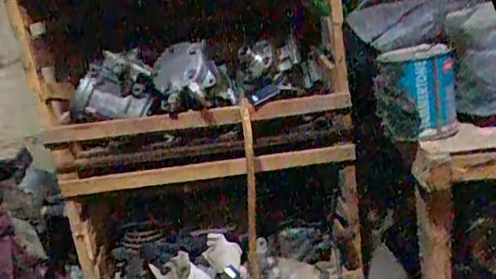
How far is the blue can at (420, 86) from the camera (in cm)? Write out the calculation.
Endpoints: (416, 45), (415, 141)
Physical size ≈ 14.5 cm
Apparent size = √((416 - 415)² + (141 - 45)²) = 96 px
Focal length ≈ 510 px
Depth = focal length × physical size / apparent size = 510 × 14.5 / 96 = 77.0 cm
